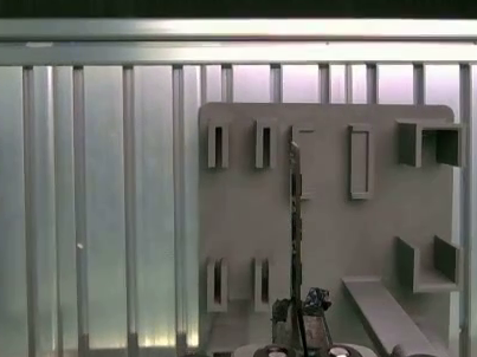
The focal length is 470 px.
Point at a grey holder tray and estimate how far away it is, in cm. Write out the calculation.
Location: (378, 161)
Edges: (200, 227), (450, 227)
Size in the image = 450 - 200 = 250 px
Physical size ≈ 20.4 cm
Distance from the camera = focal length * physical size / size in the image = 470 * 20.4 / 250 = 38.4 cm
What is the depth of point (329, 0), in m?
1.208
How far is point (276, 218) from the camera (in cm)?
37.7
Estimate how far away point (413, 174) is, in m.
0.383
